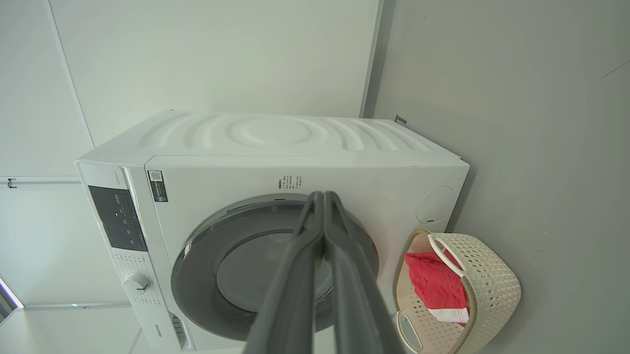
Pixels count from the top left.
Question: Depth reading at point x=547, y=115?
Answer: 36.6 centimeters

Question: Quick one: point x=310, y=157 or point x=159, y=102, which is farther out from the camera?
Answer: Point x=159, y=102

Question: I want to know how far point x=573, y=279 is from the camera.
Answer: 34.9 centimeters

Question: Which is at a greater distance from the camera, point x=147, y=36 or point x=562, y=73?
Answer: Point x=147, y=36

